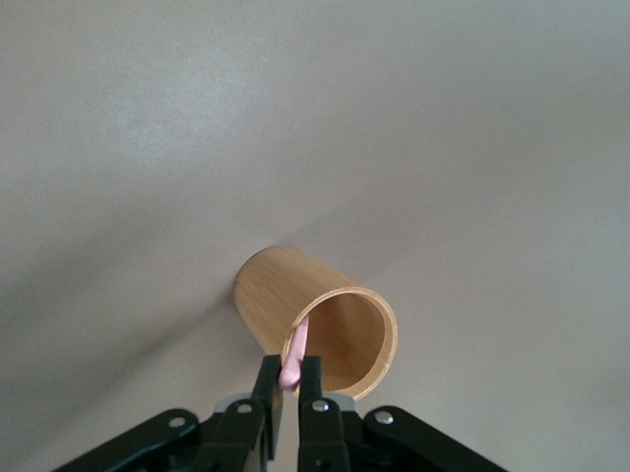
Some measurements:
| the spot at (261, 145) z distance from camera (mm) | 319 |
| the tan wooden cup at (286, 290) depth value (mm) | 254 |
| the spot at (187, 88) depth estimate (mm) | 287 |
